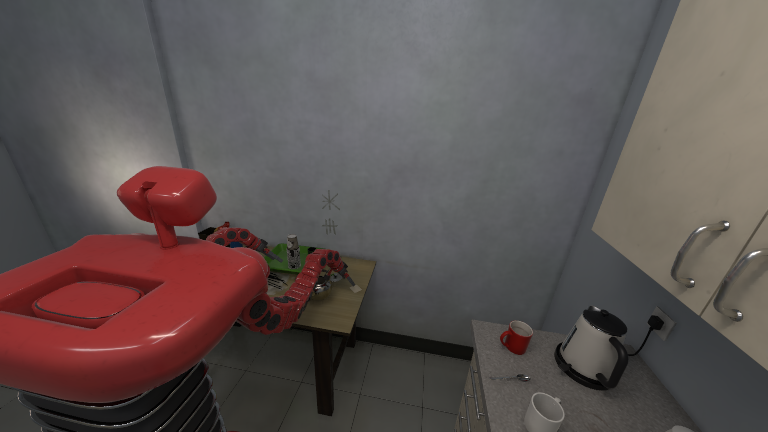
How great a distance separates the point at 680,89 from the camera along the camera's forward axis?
2.047 ft

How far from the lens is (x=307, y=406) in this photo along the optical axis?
1.671 meters

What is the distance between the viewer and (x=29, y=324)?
47.9 cm

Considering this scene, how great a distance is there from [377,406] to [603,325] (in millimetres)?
1391

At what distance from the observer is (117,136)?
69.55 inches

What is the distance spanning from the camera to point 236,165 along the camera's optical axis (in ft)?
5.755

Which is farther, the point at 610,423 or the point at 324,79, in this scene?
the point at 324,79

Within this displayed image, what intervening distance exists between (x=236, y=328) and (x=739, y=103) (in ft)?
9.009

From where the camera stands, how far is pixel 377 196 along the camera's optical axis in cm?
167.0

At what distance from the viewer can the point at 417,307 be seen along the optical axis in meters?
1.937

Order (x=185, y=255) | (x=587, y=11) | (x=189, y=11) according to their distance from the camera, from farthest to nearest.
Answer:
1. (x=189, y=11)
2. (x=587, y=11)
3. (x=185, y=255)

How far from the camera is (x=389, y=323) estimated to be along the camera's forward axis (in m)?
2.037

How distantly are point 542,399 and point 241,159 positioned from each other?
1.888 meters

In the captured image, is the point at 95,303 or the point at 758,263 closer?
the point at 758,263

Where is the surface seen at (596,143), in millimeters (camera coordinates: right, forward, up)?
(1069, 1364, 365)

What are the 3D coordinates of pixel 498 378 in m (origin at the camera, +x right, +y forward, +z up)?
(0.386, 0.914, -0.548)

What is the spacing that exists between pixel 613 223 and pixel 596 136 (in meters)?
0.803

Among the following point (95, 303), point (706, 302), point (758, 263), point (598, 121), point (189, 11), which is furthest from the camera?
point (189, 11)

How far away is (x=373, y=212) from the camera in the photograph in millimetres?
1715

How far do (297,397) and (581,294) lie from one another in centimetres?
177.8

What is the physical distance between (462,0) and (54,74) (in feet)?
7.989

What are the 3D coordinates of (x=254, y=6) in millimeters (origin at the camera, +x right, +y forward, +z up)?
(-664, 1392, 1075)

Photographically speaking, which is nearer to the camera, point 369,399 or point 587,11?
point 587,11
